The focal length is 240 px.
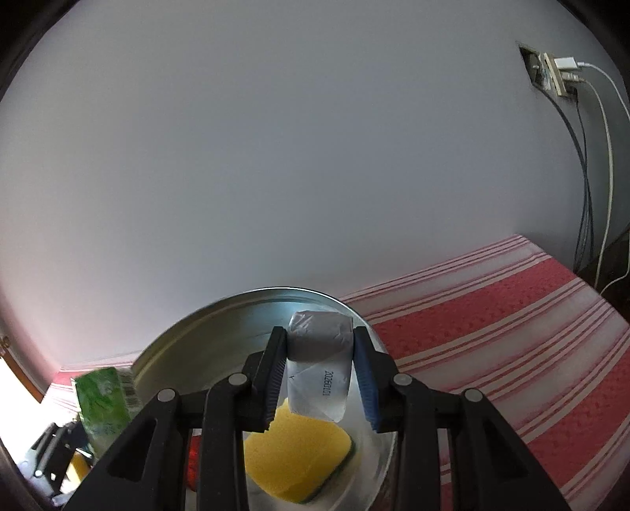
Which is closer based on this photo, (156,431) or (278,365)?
(156,431)

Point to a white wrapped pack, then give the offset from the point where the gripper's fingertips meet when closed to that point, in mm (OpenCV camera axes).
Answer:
[319,370], offset (1, 14, -18)

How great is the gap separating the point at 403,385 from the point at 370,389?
0.48 inches

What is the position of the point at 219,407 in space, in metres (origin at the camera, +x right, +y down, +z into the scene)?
(-0.029, 0.042, 0.061)

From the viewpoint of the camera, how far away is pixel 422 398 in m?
0.063

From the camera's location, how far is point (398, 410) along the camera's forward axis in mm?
65

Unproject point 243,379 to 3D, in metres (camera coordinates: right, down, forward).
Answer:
(-0.025, 0.040, 0.076)

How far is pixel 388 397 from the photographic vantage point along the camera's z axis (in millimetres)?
72

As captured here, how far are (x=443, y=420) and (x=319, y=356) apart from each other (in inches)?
2.52

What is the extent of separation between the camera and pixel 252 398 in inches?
2.82

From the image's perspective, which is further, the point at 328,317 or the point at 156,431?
the point at 328,317

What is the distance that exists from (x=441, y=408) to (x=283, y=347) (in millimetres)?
72

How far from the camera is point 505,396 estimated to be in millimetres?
144

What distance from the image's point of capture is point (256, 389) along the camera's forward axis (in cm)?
7.5

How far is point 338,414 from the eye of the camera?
0.116 meters

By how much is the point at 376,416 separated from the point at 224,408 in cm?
4.8

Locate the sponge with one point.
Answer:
[297, 456]

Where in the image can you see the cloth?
(492,326)

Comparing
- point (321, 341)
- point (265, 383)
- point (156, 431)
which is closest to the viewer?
point (156, 431)

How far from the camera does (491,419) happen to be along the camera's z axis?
0.165 ft
